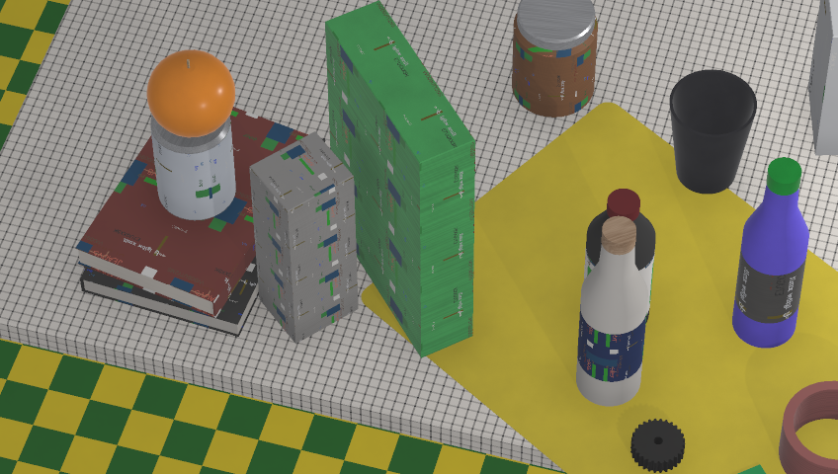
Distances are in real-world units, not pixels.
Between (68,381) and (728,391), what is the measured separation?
1.23 metres

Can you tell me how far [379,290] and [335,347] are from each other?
7.4 cm

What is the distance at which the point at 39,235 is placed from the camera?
3124mm

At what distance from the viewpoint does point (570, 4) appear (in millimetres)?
3142

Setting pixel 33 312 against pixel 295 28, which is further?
pixel 295 28

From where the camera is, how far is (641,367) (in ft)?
9.83

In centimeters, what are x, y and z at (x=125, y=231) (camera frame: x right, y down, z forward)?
(-27.7, -0.5, 306.9)

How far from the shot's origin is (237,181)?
3.10 m

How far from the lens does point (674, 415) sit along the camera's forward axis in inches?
117.92

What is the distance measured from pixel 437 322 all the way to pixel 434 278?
0.07 metres

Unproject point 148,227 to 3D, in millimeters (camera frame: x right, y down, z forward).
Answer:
(-255, -9, 3071)

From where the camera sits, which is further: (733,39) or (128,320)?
(733,39)

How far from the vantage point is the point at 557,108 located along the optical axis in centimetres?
319.0

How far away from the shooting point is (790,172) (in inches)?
113.07

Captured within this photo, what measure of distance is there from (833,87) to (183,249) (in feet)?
2.09

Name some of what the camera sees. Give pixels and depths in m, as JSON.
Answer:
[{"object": "bottle", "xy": [772, 261], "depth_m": 2.931}, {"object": "cup", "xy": [711, 127], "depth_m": 3.160}]

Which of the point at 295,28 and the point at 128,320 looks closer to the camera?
the point at 128,320

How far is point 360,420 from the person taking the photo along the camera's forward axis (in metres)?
3.02
